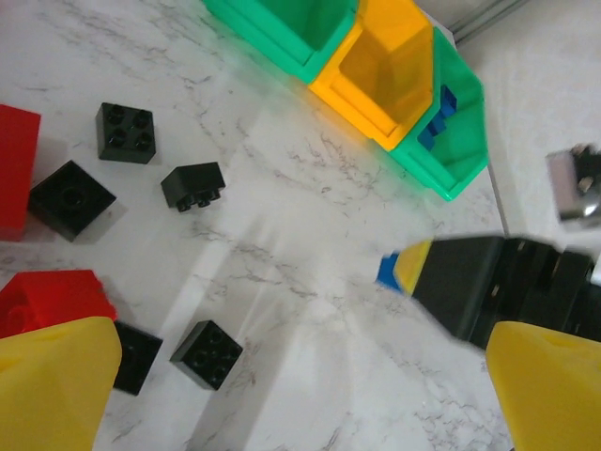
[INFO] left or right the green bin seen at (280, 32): left
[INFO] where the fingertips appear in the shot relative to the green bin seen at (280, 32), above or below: below
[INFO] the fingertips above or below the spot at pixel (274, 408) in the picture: above
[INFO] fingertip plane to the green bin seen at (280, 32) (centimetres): 29.7
